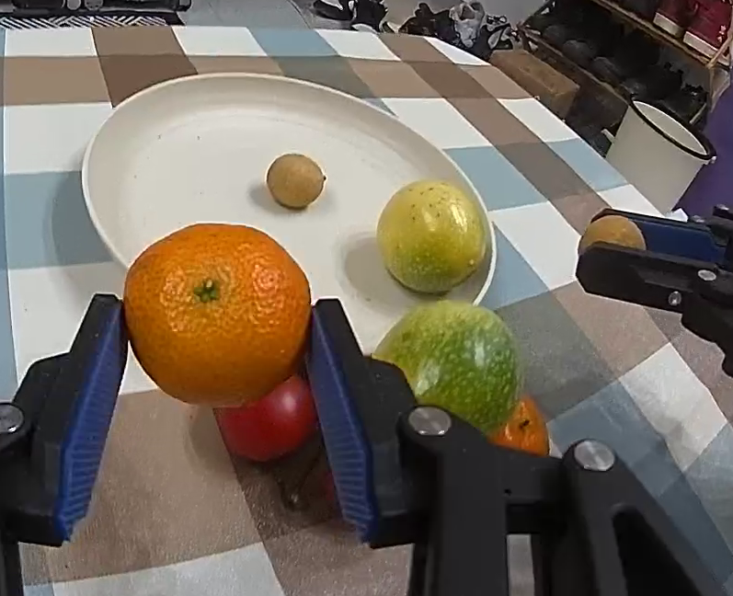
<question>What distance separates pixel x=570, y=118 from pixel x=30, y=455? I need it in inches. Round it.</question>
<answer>82 in.</answer>
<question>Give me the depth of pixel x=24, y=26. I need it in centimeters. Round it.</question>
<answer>129 cm.</answer>
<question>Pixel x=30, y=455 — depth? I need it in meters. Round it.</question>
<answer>0.06 m.</answer>
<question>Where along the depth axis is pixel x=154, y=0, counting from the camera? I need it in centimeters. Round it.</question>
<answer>157 cm.</answer>
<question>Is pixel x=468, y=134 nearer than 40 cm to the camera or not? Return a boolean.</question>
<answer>False</answer>
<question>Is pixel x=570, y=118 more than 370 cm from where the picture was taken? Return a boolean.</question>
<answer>False</answer>
